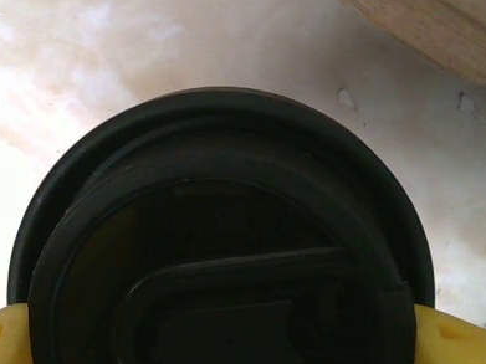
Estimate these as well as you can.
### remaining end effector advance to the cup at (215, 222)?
The cup at (215, 222) is 0.5 cm ahead.

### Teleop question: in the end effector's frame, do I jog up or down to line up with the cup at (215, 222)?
Move up.

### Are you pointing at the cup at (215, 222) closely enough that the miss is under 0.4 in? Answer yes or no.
no

